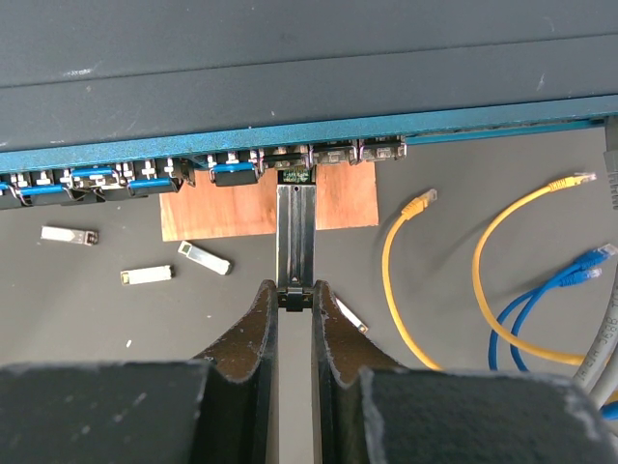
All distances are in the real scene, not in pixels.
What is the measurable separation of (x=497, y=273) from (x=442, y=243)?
0.067 meters

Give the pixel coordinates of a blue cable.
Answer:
[534, 293]

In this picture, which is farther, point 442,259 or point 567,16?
point 442,259

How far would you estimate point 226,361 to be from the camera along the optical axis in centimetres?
7.4

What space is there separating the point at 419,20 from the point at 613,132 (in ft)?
0.282

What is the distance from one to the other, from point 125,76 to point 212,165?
0.101 ft

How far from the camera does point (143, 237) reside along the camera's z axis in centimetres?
39.6

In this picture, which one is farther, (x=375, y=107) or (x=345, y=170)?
(x=345, y=170)

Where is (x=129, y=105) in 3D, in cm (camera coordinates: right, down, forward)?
(-4.6, -3.3, 9.6)

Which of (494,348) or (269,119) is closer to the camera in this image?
(269,119)

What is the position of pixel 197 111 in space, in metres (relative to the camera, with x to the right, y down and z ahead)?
(-0.029, -0.032, 0.097)

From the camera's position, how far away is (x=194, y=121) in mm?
97

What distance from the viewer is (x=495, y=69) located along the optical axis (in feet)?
0.329

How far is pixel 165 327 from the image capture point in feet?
1.304

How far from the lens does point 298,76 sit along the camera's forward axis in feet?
0.320

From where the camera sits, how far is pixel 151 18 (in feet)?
0.311

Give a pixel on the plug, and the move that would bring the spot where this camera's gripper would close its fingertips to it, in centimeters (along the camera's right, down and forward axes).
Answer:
[295,232], offset (-0.1, -2.1, -1.5)

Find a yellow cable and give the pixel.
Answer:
(387,271)

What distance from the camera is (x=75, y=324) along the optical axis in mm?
397

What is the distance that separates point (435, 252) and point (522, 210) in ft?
0.341

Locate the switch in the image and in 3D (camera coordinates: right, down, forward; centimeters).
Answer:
[290, 57], at (-0.5, -4.6, 9.8)
